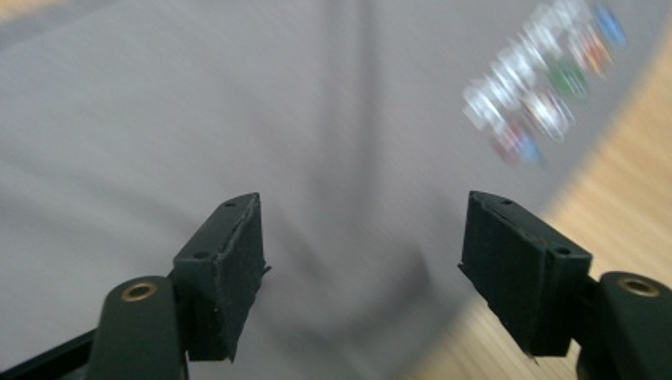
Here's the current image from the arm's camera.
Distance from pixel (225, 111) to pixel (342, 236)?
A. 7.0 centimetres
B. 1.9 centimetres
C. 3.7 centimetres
A.
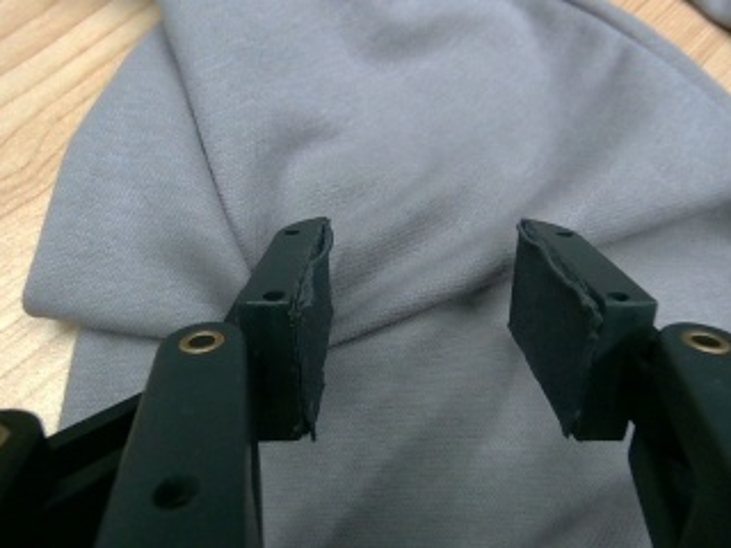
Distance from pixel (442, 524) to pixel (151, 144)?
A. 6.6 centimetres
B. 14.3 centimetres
B.
